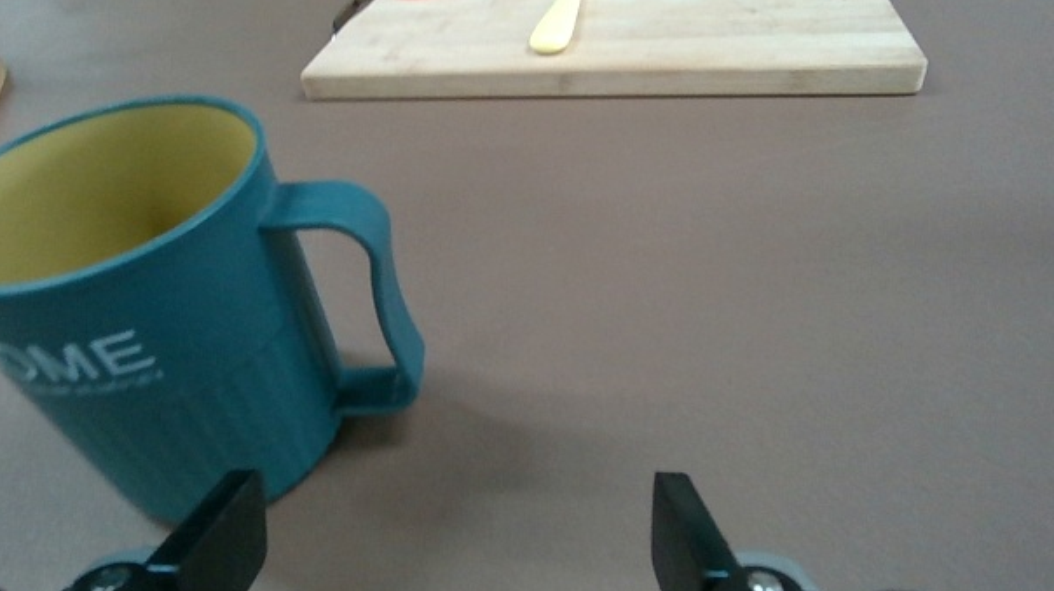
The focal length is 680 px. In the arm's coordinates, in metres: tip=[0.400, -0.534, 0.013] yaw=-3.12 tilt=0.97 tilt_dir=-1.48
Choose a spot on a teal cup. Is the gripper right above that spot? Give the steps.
Teal cup: at (121, 257)
Going straight down, the gripper lands at: (471, 556)
Error right in the picture ≈ -0.059 m
Error up in the picture ≈ 0.019 m
Picture right, in the arm's axes = (cos(yaw), sin(yaw)) = (cos(-3.12), sin(-3.12)) = (-1.000, -0.022)
Picture up, in the arm's axes = (-sin(yaw), cos(yaw)) = (0.022, -1.000)
Move = error right * picture right + error up * picture up = -0.059 * (-1.000, -0.022) + 0.019 * (0.022, -1.000) = (0.059, -0.018) m
Goal = tip + move = (0.400, -0.534) + (0.059, -0.018) = (0.459, -0.552) m
Distance to move = sqrt(0.059^2 + (-0.018)^2) = 0.062 m
Lined up (within 0.02 m)? 0.062 >= 0.02, so no
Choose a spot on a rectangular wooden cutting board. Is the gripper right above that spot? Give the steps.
Rectangular wooden cutting board: at (772, 9)
Going straight down, the gripper lands at: (471, 556)
Error right in the picture ≈ 0.169 m
Error up in the picture ≈ 0.298 m
Picture right, in the arm's axes = (cos(yaw), sin(yaw)) = (cos(-3.12), sin(-3.12)) = (-1.000, -0.022)
Picture up, in the arm's axes = (-sin(yaw), cos(yaw)) = (0.022, -1.000)
Move = error right * picture right + error up * picture up = 0.169 * (-1.000, -0.022) + 0.298 * (0.022, -1.000) = (-0.162, -0.302) m
Goal = tip + move = (0.400, -0.534) + (-0.162, -0.302) = (0.238, -0.836) m
Distance to move = sqrt((-0.162)^2 + (-0.302)^2) = 0.343 m
Lined up (within 0.02 m)? 0.343 >= 0.02, so no
